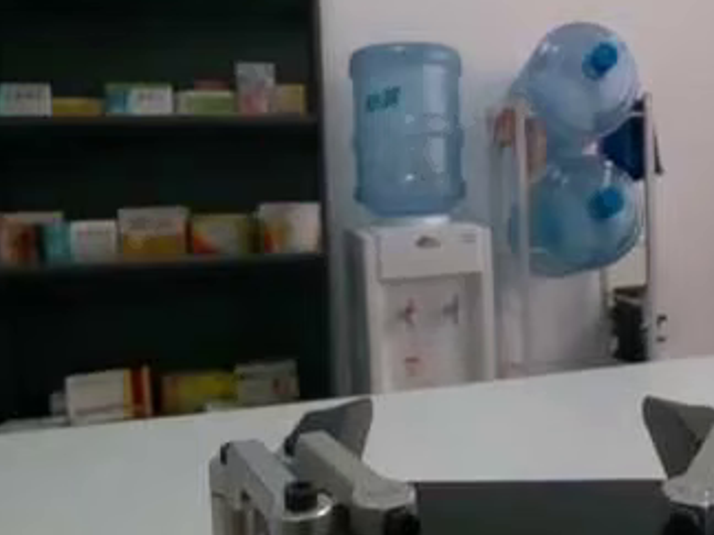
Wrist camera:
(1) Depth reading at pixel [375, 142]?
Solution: 1.66 m
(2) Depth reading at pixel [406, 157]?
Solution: 1.66 m
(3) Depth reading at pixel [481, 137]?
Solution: 1.96 m
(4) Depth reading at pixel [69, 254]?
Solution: 1.80 m
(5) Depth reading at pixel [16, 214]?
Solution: 1.85 m
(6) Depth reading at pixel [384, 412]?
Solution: 0.64 m
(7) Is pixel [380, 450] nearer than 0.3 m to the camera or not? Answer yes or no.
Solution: No
